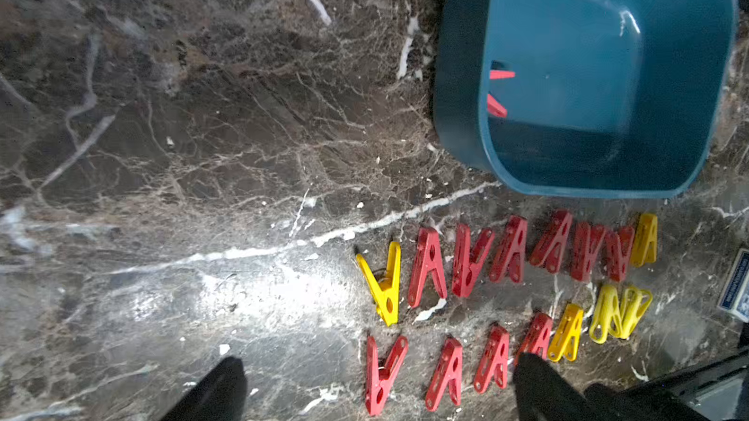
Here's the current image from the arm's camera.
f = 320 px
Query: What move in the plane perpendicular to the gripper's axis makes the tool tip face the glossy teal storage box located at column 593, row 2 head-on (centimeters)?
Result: Adjust 18.4 centimeters right and 9.8 centimeters up.
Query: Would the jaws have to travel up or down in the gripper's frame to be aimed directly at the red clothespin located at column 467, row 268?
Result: Move the gripper down.
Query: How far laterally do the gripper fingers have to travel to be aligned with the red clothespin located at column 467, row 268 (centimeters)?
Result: 7.1 centimeters right.
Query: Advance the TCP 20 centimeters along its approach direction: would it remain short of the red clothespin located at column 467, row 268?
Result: Nope.
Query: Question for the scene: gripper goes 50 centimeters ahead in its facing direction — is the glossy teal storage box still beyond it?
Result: Nope.
